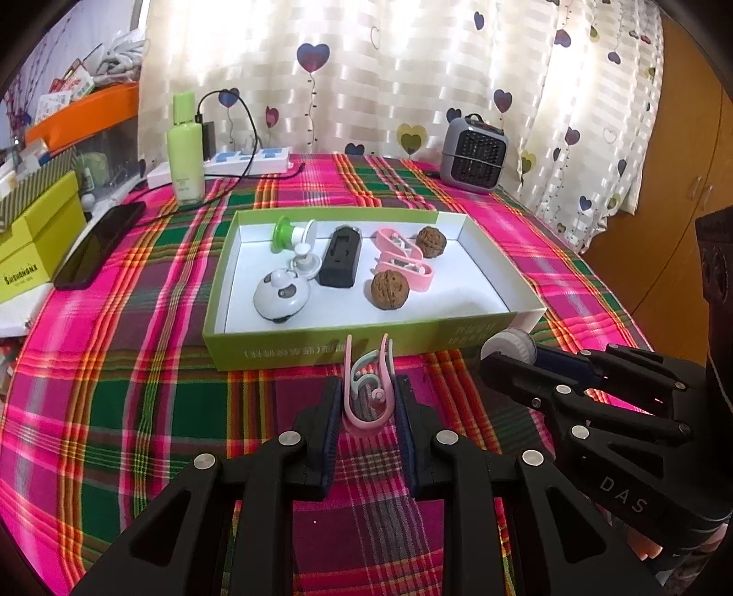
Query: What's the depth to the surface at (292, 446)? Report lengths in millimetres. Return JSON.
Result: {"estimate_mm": 73}
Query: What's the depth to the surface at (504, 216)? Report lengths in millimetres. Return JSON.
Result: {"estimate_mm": 403}
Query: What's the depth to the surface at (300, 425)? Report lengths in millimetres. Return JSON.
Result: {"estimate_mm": 86}
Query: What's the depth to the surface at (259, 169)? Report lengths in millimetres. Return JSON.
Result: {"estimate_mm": 379}
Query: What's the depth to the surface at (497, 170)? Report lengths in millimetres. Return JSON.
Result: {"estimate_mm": 417}
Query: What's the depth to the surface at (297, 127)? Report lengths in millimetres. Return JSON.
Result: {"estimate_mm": 464}
